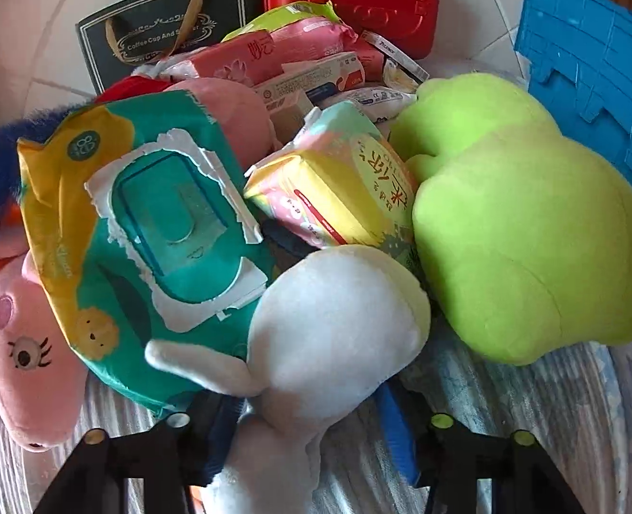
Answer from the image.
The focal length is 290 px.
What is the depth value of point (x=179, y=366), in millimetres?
70 millimetres

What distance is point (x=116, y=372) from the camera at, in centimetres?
8.1 centimetres

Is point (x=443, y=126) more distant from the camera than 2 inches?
Yes

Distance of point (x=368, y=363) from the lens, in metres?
0.079 metres

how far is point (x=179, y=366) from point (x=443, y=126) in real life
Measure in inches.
6.4 inches

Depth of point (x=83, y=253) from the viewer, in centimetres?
8.9 centimetres

